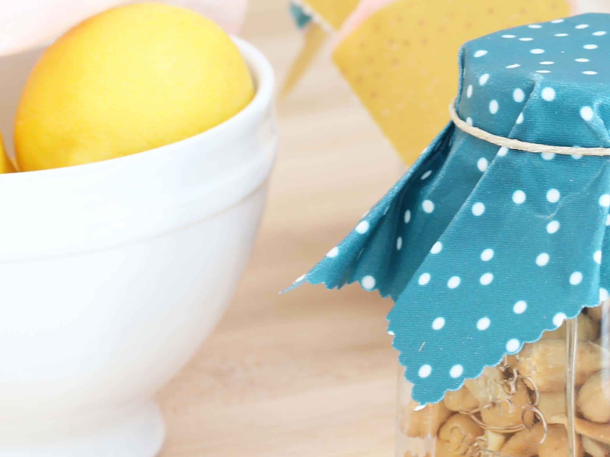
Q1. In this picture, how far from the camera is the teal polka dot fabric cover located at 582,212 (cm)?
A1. 56 cm from the camera.

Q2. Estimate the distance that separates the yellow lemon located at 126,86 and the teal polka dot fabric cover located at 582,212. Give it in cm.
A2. About 12 cm, straight-line.

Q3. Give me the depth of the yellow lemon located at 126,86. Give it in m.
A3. Roughly 0.62 m from the viewpoint.

